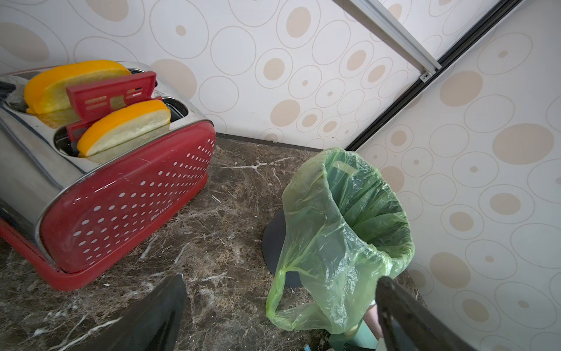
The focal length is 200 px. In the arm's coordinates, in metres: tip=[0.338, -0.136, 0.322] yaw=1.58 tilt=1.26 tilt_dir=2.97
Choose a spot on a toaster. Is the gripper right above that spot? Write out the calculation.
Toaster: pixel (82, 207)
Going straight down, the gripper lands at: (175, 339)
Offset right in the picture: about -0.136 m
Offset up in the picture: about 0.077 m
Picture right, in the arm's axes = (cos(yaw), sin(yaw)) = (cos(1.58), sin(1.58)) = (-0.009, 1.000)
Picture up, in the arm's axes = (-sin(yaw), cos(yaw)) = (-1.000, -0.009)
Move = offset right * picture right + offset up * picture up = -0.136 * (-0.009, 1.000) + 0.077 * (-1.000, -0.009) = (-0.076, -0.137) m
Target = tip + move = (0.338, -0.136) + (-0.076, -0.137) = (0.262, -0.273) m
Length of the move = sqrt((-0.076)^2 + (-0.137)^2) = 0.157 m
Lined up (within 0.02 m)? 0.157 >= 0.02, so no
